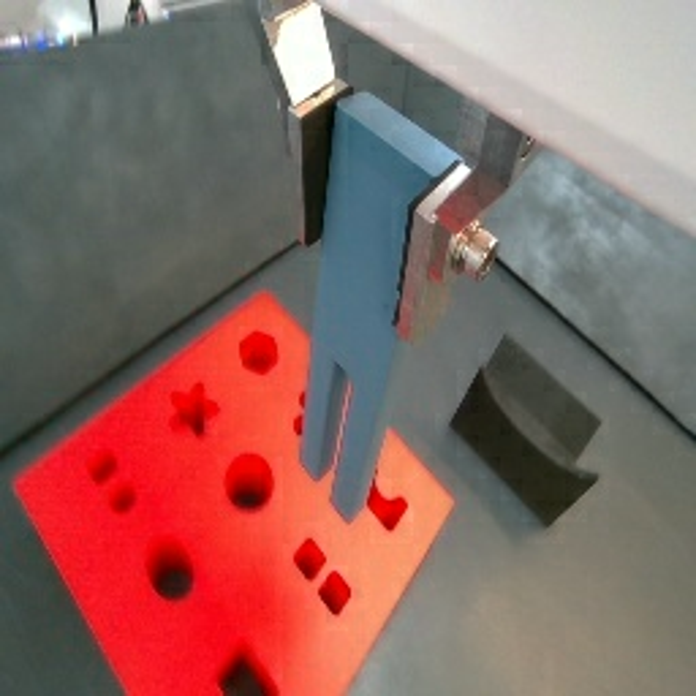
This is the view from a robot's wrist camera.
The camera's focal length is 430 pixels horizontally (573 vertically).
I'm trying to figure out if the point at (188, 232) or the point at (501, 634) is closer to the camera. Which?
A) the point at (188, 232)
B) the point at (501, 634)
B
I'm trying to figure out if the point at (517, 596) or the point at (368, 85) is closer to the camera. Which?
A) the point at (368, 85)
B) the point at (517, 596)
B
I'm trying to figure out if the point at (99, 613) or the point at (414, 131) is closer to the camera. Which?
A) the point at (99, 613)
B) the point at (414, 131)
B
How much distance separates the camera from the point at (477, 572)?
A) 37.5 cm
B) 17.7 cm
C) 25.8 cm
A
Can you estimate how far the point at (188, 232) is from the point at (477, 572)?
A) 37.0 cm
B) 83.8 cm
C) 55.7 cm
A
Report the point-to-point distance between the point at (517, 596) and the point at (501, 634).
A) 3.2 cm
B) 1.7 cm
A
